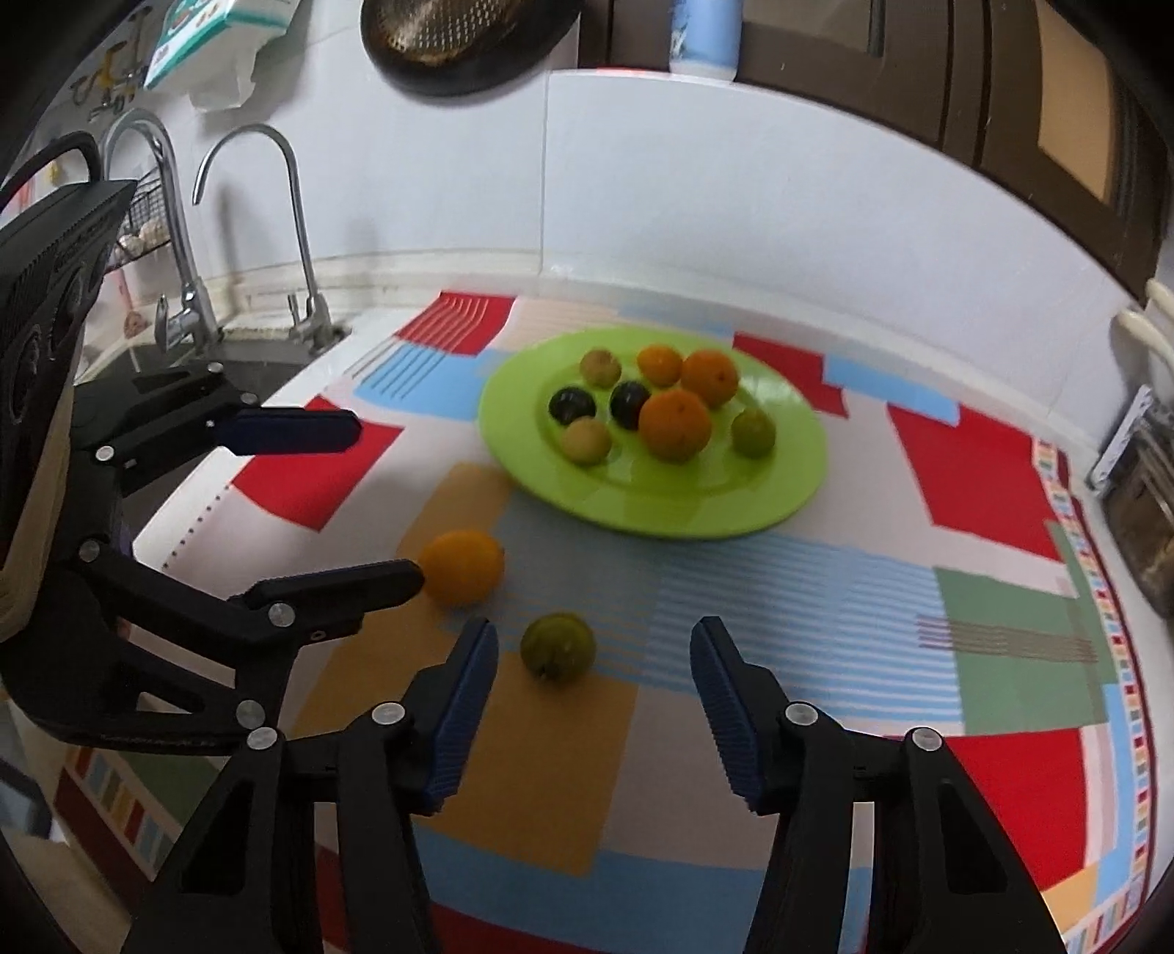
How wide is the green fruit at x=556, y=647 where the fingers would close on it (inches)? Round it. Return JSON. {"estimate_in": 1}
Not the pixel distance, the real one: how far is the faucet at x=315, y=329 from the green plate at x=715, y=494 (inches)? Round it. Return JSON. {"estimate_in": 16}
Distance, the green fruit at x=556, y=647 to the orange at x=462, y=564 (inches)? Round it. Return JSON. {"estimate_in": 2}
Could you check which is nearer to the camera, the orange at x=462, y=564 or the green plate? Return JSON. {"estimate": "orange"}
